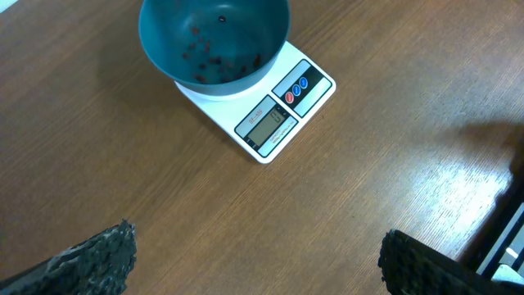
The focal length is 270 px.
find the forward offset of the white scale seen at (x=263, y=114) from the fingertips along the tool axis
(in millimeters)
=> 263 mm.
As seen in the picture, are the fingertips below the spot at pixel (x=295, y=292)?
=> No.
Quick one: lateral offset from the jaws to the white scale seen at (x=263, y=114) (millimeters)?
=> Right: 1 mm.
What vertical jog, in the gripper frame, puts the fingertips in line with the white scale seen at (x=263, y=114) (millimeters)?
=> Down: 42 mm.
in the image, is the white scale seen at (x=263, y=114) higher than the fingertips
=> Yes.
